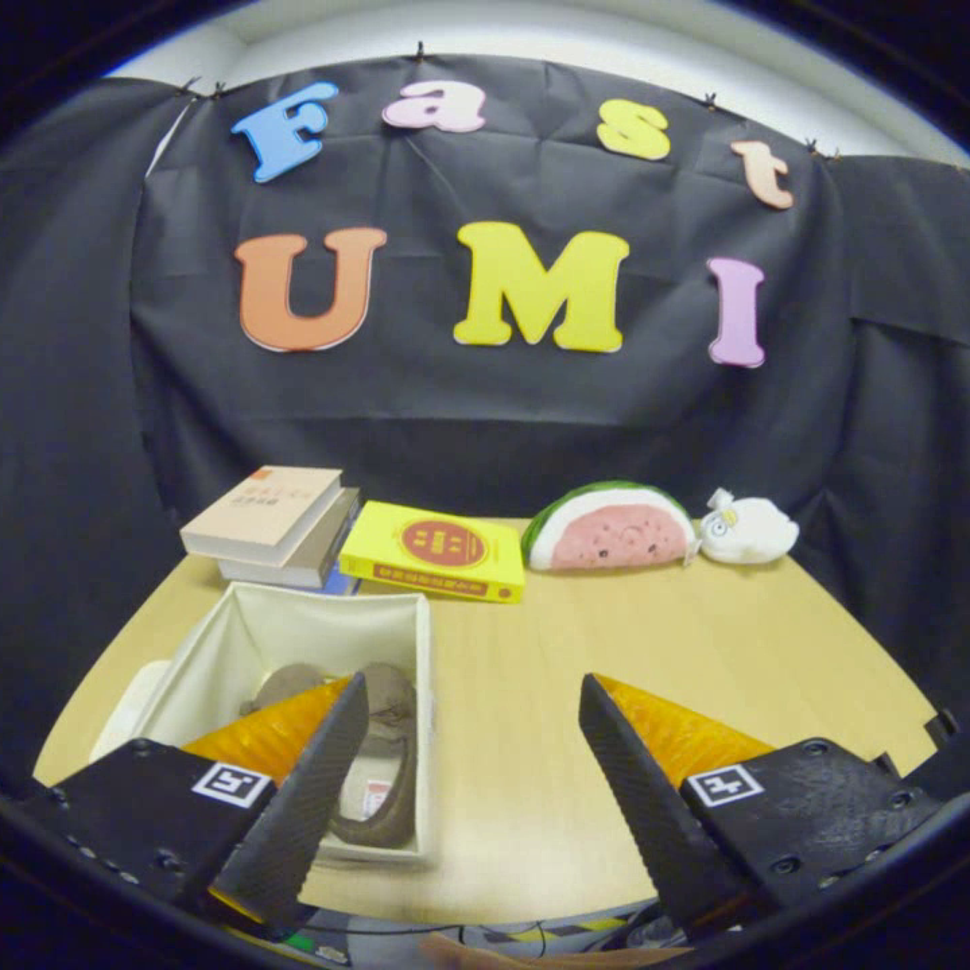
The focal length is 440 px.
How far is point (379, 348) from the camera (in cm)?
83.1
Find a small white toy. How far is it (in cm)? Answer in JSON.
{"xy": [749, 534], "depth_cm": 68.5}
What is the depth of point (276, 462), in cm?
89.1
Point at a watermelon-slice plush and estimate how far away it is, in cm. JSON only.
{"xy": [612, 527], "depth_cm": 66.4}
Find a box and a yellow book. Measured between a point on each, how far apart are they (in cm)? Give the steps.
Box: at (270, 628), depth: about 35.7 cm
Yellow book: at (414, 547), depth: about 63.0 cm
Offset across the image: about 11.3 cm
Depth offset = 63.0 - 35.7 = 27.3 cm
Total distance = sqrt(offset across the image^2 + depth offset^2) = sqrt(11.3^2 + 27.3^2) = 29.5 cm
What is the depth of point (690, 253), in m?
0.772
